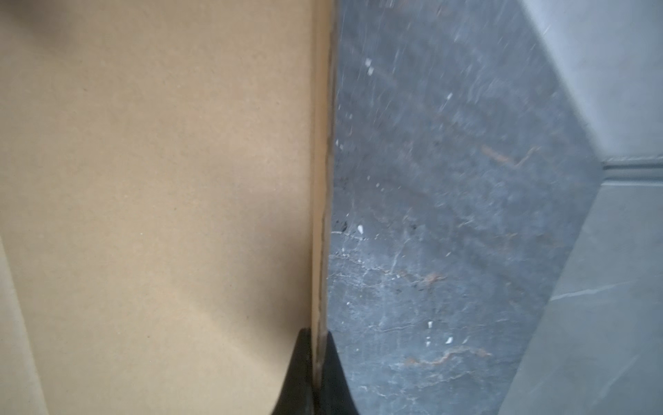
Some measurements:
<question>Find the depth of the point at (139,355).</question>
<answer>The depth is 12.3 centimetres.</answer>
<question>Would you say the point at (382,350) sits under 21 centimetres away from the camera? (yes/no)</question>
<answer>no</answer>
<question>Quick one: depth of the point at (201,346)?</question>
<answer>Approximately 12.7 centimetres.</answer>
<question>Between the point at (330,348) and the point at (382,350), what's the distance?</question>
<answer>Approximately 23.2 centimetres.</answer>
<question>In this picture, how far from the camera is the point at (150,295)?</question>
<answer>The camera is 11.9 centimetres from the point at (150,295).</answer>
<question>Looking at this photo, what's the depth of the point at (61,227)?</question>
<answer>The point at (61,227) sits about 11.2 centimetres away.</answer>
<question>Can you measure the point at (499,356) to the point at (139,355)?</question>
<answer>Close to 46.6 centimetres.</answer>
<question>If I'm looking through this camera, how far away is the point at (330,348)?</question>
<answer>It's 7.9 centimetres away.</answer>
